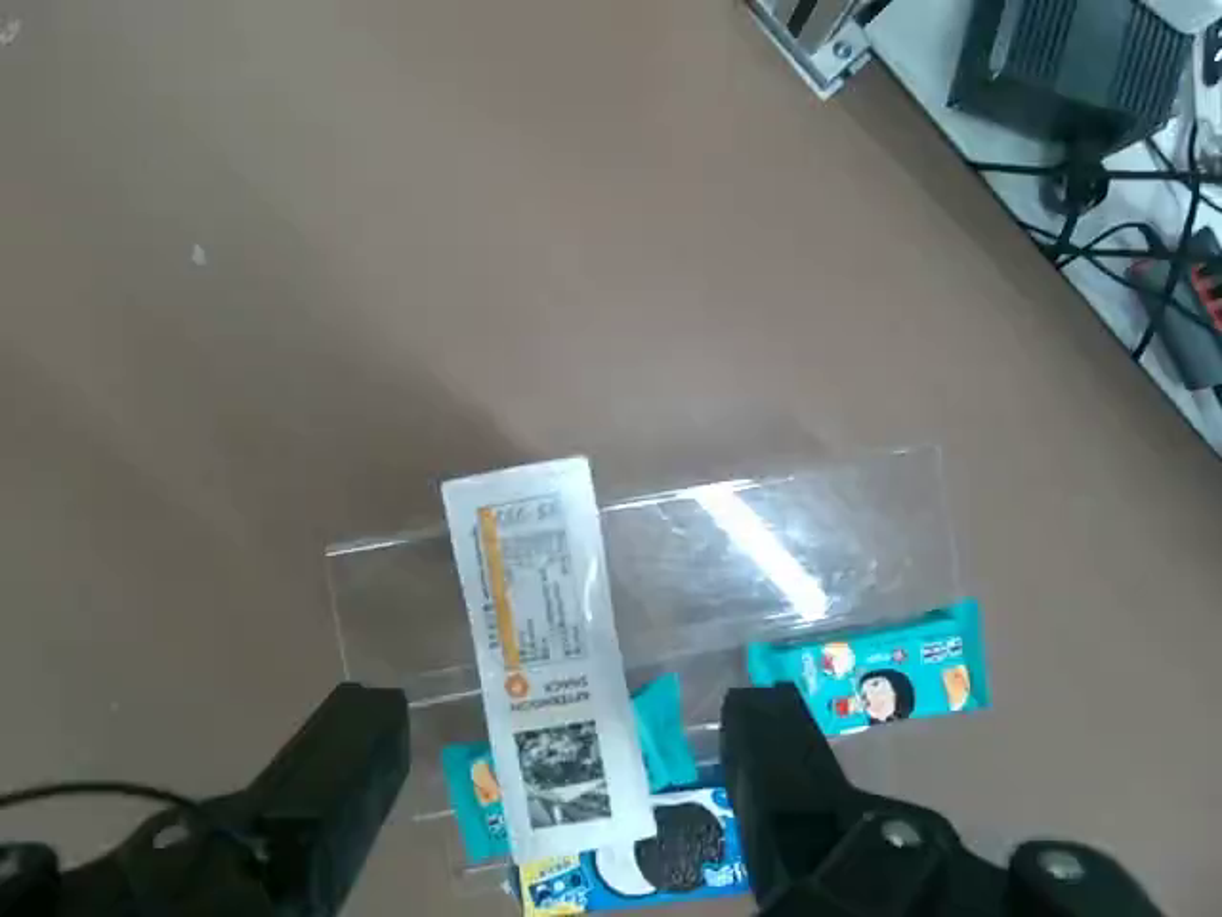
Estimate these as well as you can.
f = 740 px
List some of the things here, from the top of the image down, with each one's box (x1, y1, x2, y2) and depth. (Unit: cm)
- black power adapter: [949, 0, 1191, 160]; 44.5 cm
- clear plastic box: [327, 447, 960, 821]; 34.4 cm
- white snack packet: [441, 458, 657, 864]; 17.6 cm
- teal snack packet: [747, 600, 991, 737]; 36.9 cm
- teal snack packet: [441, 672, 697, 865]; 36.0 cm
- blue cookie packet: [516, 787, 748, 917]; 40.5 cm

